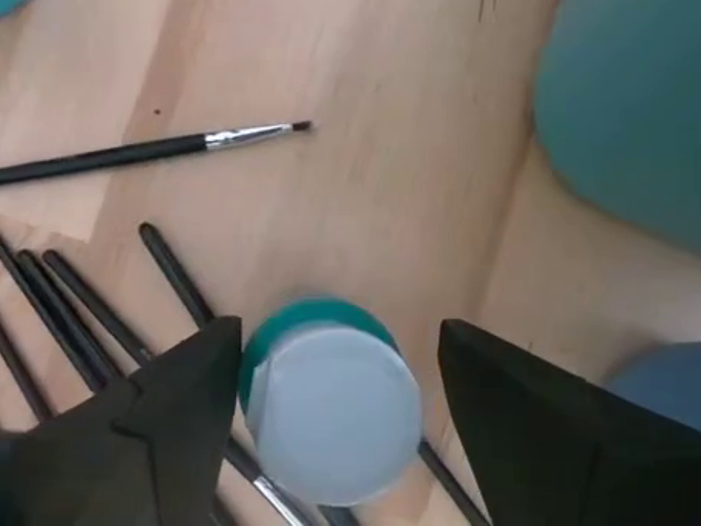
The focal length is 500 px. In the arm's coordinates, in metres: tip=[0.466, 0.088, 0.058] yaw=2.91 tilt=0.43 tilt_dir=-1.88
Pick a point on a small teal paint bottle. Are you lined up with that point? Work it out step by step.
Small teal paint bottle: at (330, 401)
Where the gripper would land: (351, 337)
Gap right in the image ≈ -0.008 m
Gap up in the image ≈ -0.006 m
Image right, in the arm's axes = (cos(yaw), sin(yaw)) = (cos(2.91), sin(2.91)) = (-0.973, 0.230)
Image up, in the arm's axes = (-sin(yaw), cos(yaw)) = (-0.230, -0.973)
Move = gap right × image right + gap up × image up = -0.008 × (-0.973, 0.230) + (-0.006) × (-0.230, -0.973) = (0.009, 0.004) m
Goal = tip + move = (0.466, 0.088) + (0.009, 0.004) = (0.475, 0.092) m
Distance to move = √(0.009² + 0.004²) = 0.010 m
Lined up (within 0.02 m)? 0.010 < 0.02, so yes
